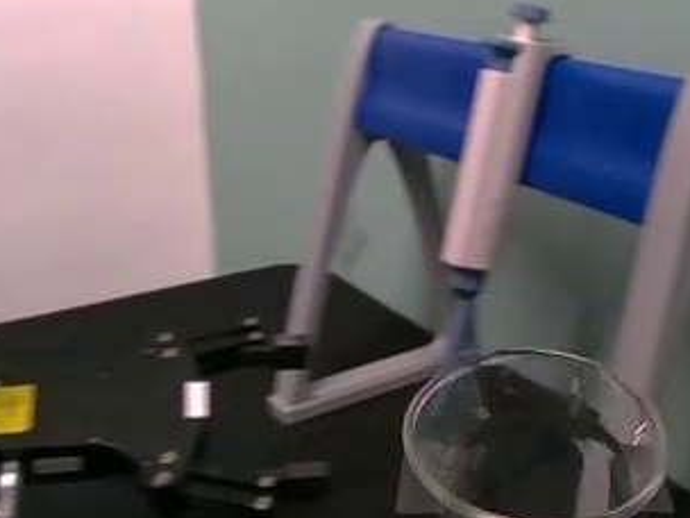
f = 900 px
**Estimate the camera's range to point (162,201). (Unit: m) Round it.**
The depth is 1.15 metres.

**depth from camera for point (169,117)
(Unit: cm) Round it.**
Roughly 112 centimetres.

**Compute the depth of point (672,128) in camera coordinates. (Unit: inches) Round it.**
Approximately 15 inches.

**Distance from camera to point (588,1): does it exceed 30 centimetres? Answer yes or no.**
Yes.

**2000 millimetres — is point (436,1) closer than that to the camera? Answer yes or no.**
Yes.

